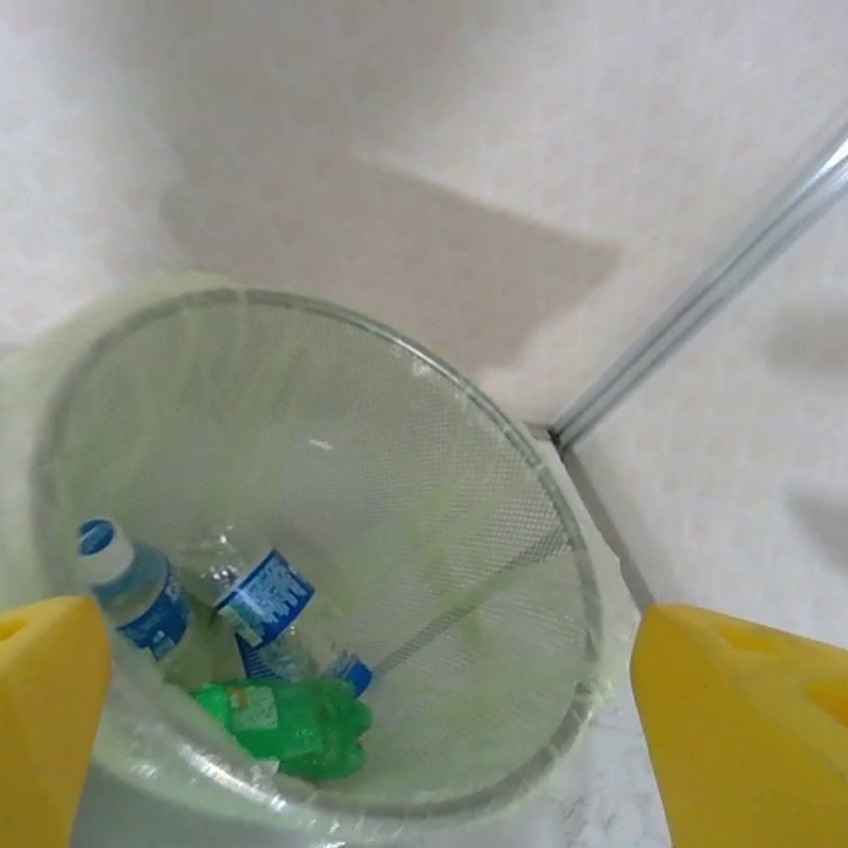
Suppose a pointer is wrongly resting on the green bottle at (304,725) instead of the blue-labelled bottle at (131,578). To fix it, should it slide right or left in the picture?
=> Left.
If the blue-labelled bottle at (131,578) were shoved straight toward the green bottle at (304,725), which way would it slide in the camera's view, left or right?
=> Right.
